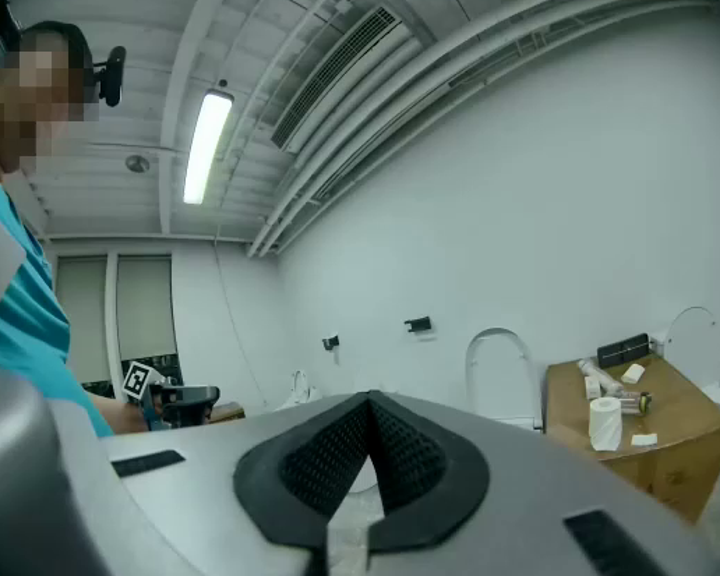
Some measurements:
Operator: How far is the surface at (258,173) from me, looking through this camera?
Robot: 2032 millimetres
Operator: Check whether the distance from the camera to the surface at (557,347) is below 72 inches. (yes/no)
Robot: yes
